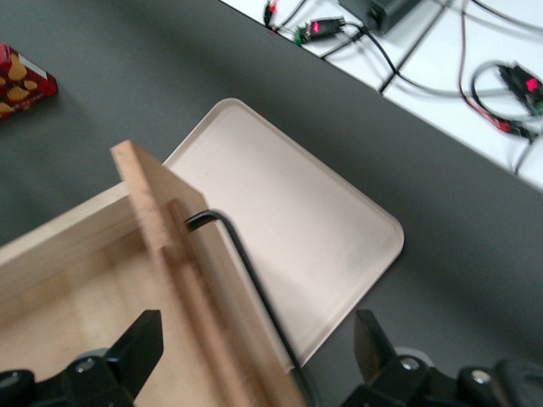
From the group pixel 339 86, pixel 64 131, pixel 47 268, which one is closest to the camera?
pixel 47 268

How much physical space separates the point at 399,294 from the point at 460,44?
1.328 feet

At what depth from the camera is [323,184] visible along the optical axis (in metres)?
0.510

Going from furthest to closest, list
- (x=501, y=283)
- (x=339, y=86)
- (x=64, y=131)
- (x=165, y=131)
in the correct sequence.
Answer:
(x=64, y=131)
(x=165, y=131)
(x=339, y=86)
(x=501, y=283)

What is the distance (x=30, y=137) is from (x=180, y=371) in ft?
2.003

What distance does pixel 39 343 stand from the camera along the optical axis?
29.9 centimetres

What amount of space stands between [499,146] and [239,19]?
0.487m

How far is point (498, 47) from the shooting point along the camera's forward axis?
0.504m

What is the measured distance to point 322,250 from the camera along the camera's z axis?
1.612 ft

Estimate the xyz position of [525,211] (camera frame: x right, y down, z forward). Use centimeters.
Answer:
(34.9, 1.1, 45.1)

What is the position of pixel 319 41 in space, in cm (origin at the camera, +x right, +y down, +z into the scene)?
(7.6, -28.0, 56.1)

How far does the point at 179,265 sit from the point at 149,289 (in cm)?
11.8

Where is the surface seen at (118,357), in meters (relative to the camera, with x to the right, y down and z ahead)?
(-0.051, 0.050, 0.106)

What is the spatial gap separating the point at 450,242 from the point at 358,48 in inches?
13.52

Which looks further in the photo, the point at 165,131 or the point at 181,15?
the point at 181,15

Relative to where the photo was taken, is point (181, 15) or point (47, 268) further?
point (181, 15)

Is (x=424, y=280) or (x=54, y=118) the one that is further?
(x=54, y=118)

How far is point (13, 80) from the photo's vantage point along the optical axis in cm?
59.0

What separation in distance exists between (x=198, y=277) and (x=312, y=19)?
21.31 inches

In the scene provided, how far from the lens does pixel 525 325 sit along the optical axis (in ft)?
1.395

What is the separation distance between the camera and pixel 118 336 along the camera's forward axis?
28.3 cm

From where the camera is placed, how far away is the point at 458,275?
0.451 meters

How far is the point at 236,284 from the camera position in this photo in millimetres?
278
